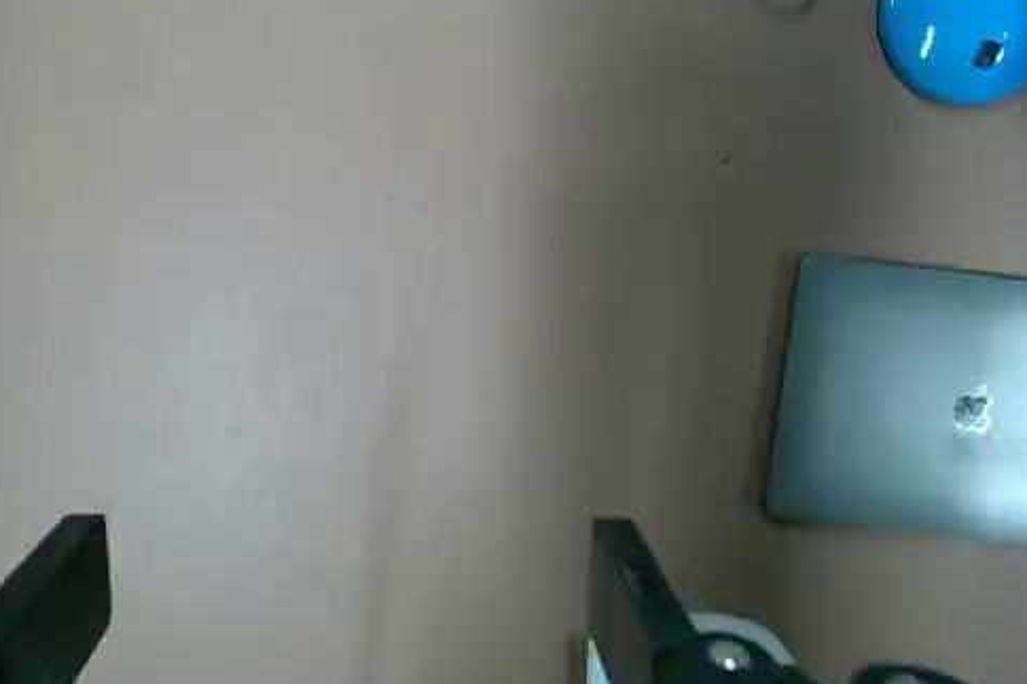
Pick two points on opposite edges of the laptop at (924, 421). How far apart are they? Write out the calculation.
Actual size ≈ 20.9 cm
Edge pixels: (916, 528), (937, 270)
Size in pixels = √((937 - 916)² + (528 - 270)²) = 259 px
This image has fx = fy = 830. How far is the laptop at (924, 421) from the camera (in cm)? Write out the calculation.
Distance from the camera = focal length × actual size / size in pixels = 830 × 20.9 / 259 = 67.0 cm
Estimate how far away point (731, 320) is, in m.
0.66
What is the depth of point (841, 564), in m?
0.67
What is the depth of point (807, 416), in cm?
65.5
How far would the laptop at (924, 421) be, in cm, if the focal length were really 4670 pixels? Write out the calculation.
Distance from the camera = focal length × actual size / size in pixels = 4670 × 20.9 / 259 = 376.8 cm
